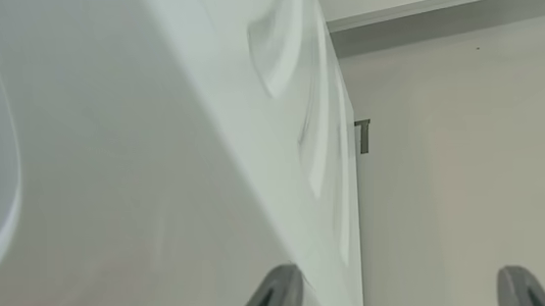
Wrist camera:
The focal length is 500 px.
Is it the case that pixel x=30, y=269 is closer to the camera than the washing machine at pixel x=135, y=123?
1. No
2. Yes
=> 1.
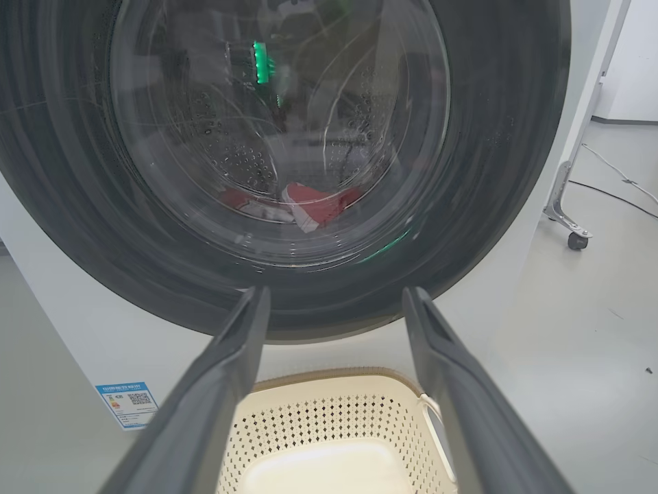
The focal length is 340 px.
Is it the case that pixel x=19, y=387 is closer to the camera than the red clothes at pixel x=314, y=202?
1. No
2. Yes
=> 1.
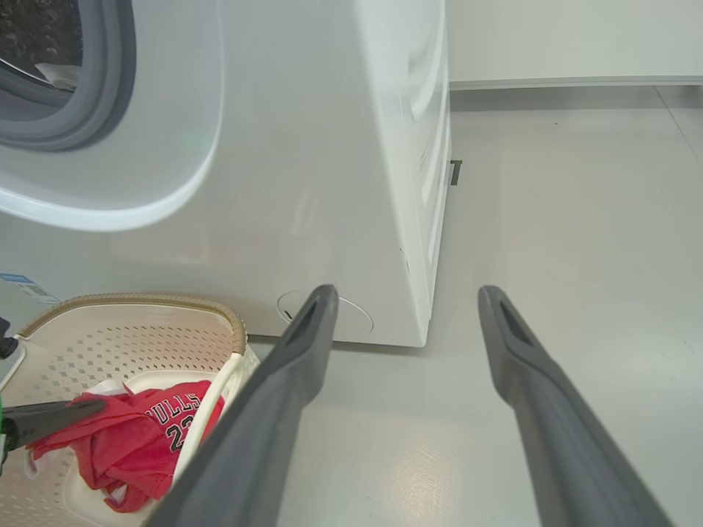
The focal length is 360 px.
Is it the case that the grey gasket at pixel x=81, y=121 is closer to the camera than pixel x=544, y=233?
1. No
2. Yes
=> 2.
